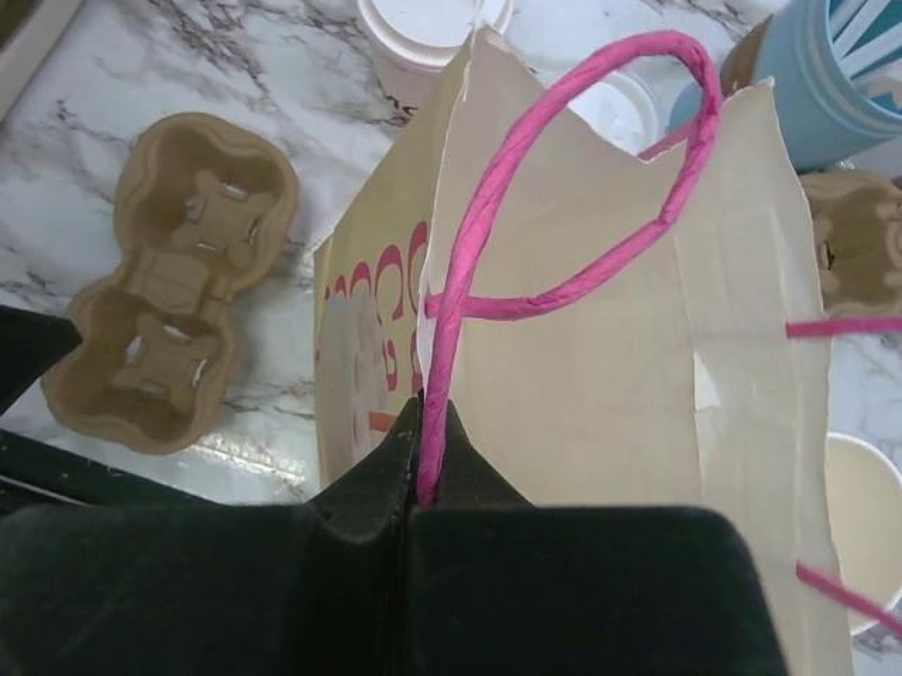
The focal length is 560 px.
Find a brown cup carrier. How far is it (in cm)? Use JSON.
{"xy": [205, 190], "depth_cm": 38.6}
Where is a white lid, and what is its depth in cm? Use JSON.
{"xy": [424, 34], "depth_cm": 29.3}
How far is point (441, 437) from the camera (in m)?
0.113
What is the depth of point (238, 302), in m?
0.390
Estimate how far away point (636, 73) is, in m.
0.435
